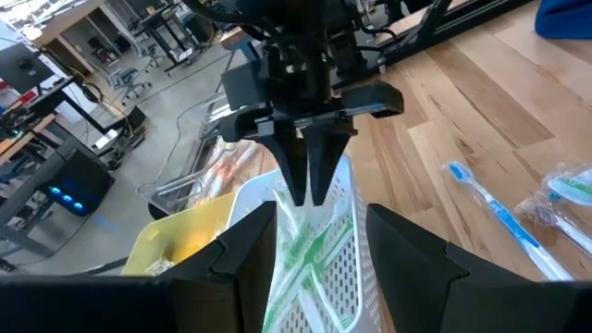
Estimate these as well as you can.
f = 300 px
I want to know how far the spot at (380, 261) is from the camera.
3.6 inches

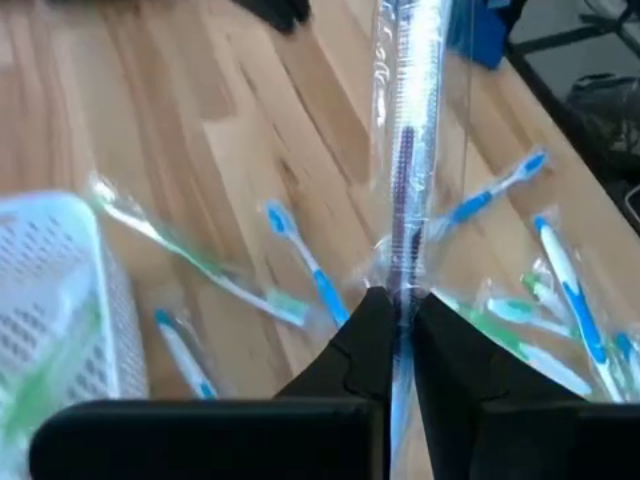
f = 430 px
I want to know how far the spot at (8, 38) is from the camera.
16.2 inches

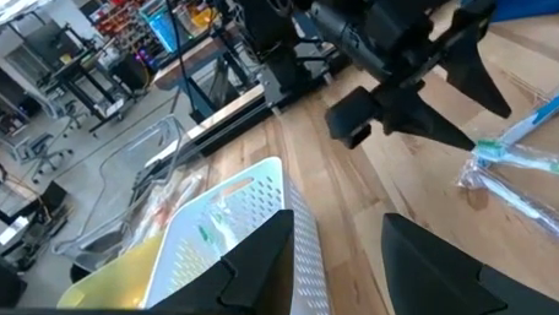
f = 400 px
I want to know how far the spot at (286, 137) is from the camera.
24.6 inches

